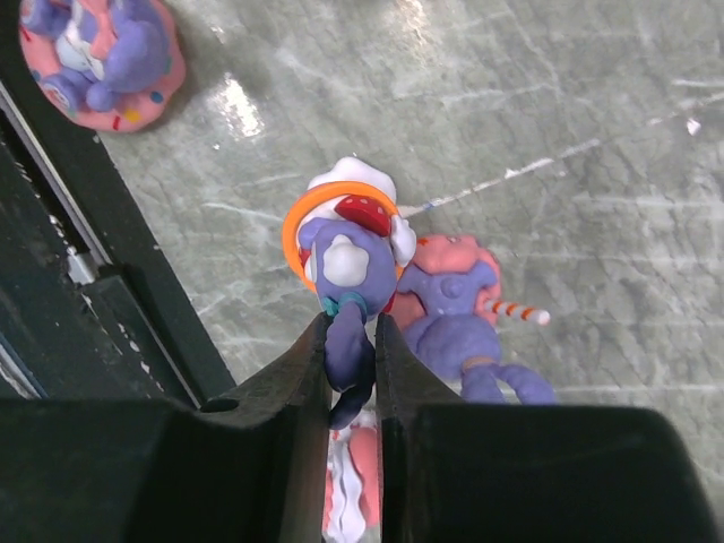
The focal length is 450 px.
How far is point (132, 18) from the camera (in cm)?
13.4
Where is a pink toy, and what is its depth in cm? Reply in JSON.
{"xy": [104, 59], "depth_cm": 14.6}
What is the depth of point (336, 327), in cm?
11.8
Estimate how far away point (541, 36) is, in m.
0.190
